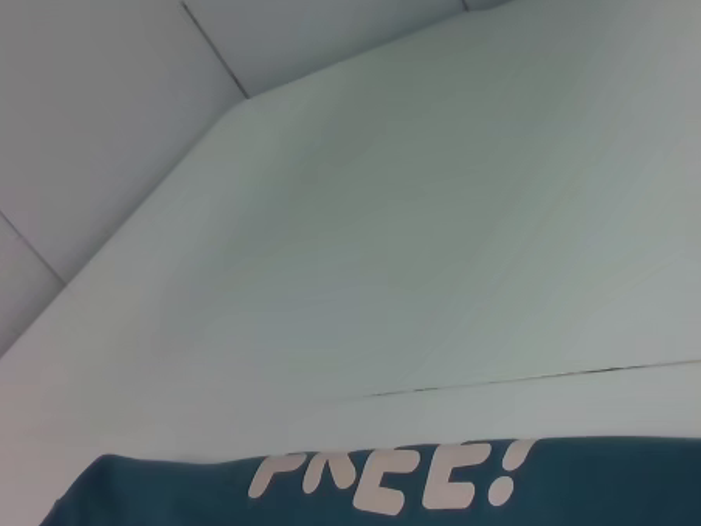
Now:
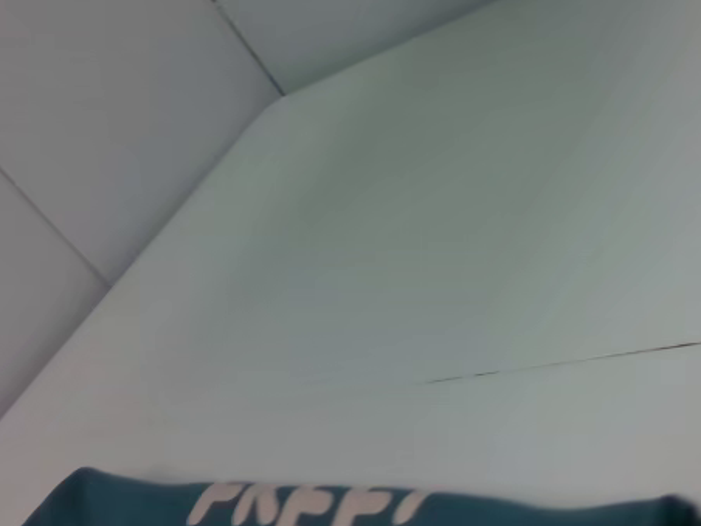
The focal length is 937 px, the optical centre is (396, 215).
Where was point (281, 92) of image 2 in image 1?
[245, 94]
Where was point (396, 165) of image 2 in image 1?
[353, 176]
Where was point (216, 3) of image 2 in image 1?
[182, 3]
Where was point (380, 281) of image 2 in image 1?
[331, 293]
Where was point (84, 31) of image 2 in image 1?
[47, 26]
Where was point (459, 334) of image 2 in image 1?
[404, 351]
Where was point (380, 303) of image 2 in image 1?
[330, 315]
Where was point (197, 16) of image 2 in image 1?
[162, 14]
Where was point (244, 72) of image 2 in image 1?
[208, 72]
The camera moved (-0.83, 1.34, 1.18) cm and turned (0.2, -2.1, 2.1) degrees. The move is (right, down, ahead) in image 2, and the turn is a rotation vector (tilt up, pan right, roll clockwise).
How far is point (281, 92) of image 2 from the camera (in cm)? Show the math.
Match in image 1: (245, 94)
Lens distortion: small
Without the rotation = (245, 94) rotated by (-0.2, 2.1, -2.1) degrees = (276, 103)
Shift in y = 103 - 92 = 11 px
Pixels from centre = 103 - 215 = -112 px
Depth = (focal length · move down - pixels from centre · move ahead) / shift = (937 · 1.34 - (-112) · 1.18) / 11 = (1255.58 - (-132.16)) / 11 = 1387.74 / 11 = 126.2 cm
